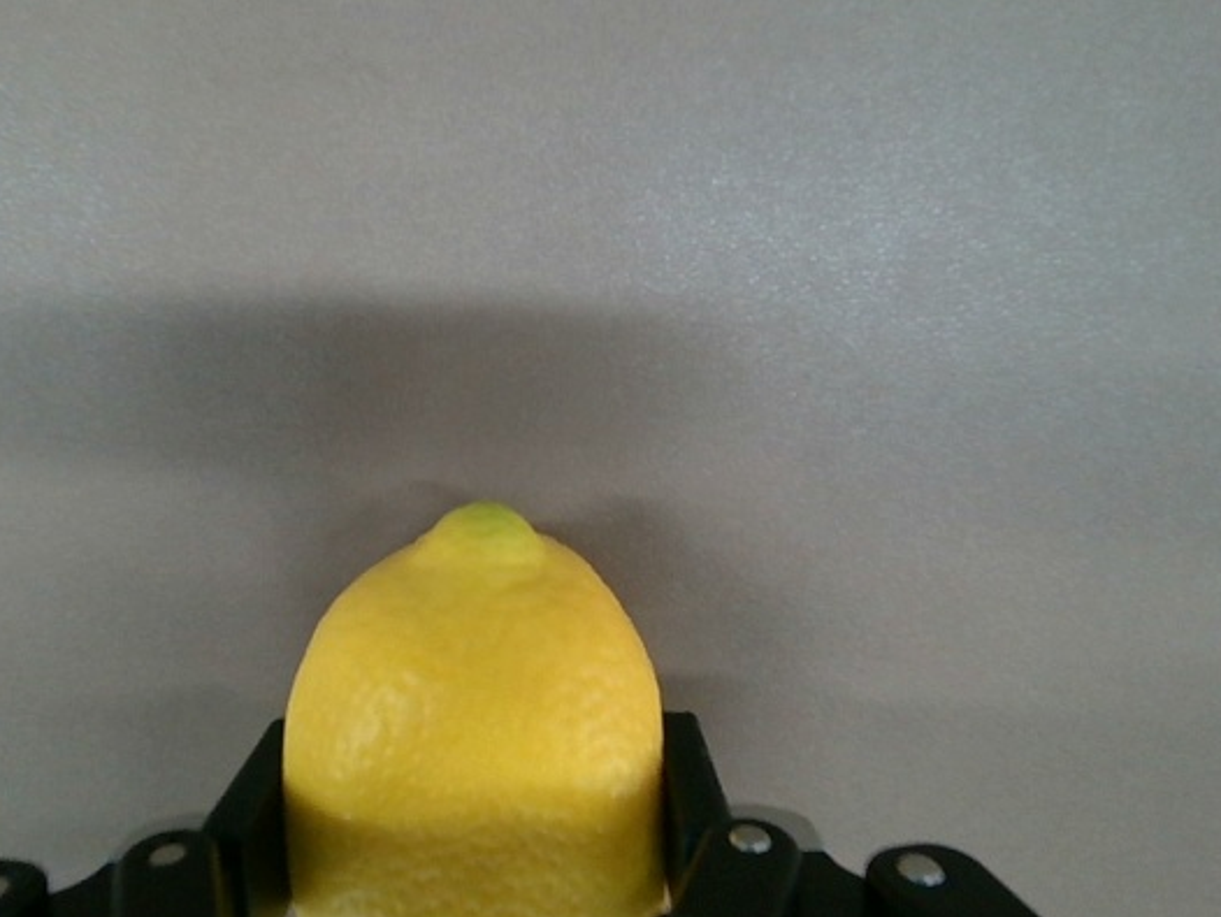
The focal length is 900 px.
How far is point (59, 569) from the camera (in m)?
0.176
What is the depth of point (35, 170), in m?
0.165
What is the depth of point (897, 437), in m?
0.162
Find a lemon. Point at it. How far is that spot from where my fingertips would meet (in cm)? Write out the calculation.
Where the fingertips would meet: at (483, 755), depth ≈ 16.4 cm
Lemon: at (472, 732), depth ≈ 11.7 cm
Forward = object depth − fingertip depth = 11.7 − 16.4 = -4.7 cm
Right of the fingertips ≈ 0.2 cm
Down from the fingertips ≈ -2.0 cm
Straight-line distance = √(forward² + right² + down²) = √((-4.7)² + 0.2² + (-2.0)²) = 5.1 cm
